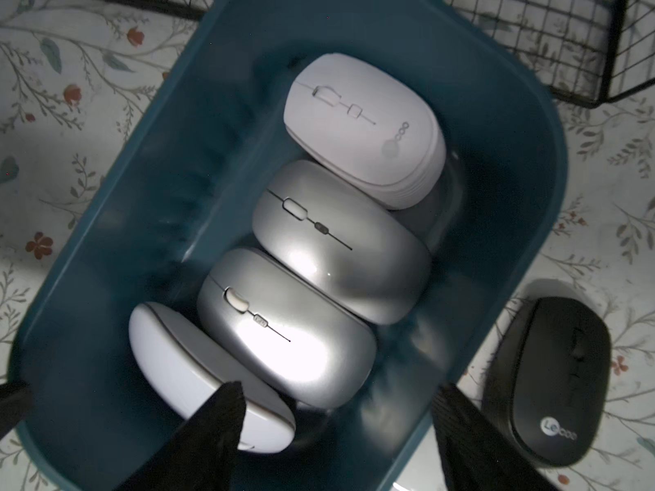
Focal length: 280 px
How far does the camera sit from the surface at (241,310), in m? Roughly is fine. 0.16
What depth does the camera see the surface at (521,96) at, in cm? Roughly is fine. 11
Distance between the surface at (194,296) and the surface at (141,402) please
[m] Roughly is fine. 0.06
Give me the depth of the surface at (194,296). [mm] 183
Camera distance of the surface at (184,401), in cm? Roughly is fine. 15
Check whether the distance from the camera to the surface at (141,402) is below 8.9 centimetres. Nope
